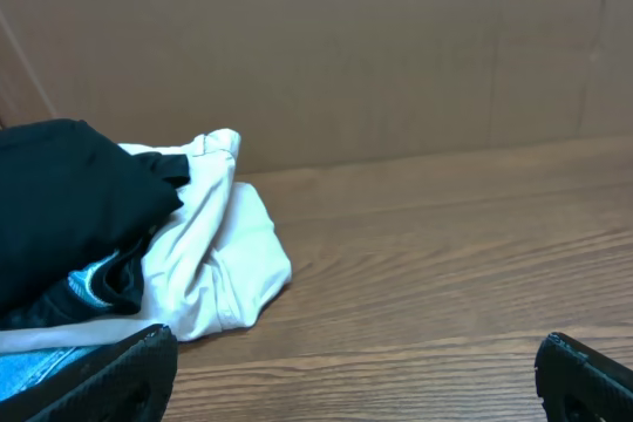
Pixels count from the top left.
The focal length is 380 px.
From the end effector fingertips to the black garment at <79, 201> it is 30.3 cm.
